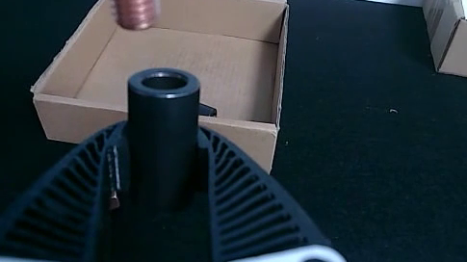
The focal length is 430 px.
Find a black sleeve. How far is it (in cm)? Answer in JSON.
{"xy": [163, 116], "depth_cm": 10.9}
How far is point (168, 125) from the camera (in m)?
0.111
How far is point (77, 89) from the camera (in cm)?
33.2
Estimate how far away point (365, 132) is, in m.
0.304
